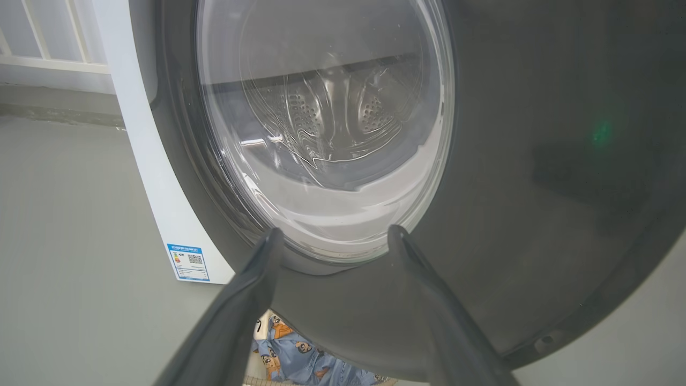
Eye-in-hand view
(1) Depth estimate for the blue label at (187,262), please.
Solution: 53.2 cm.
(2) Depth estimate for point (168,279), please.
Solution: 58.3 cm.
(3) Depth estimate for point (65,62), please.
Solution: 96.4 cm.
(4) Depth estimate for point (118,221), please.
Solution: 69.8 cm.
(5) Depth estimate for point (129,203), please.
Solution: 75.9 cm.
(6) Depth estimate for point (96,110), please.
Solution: 102.1 cm.
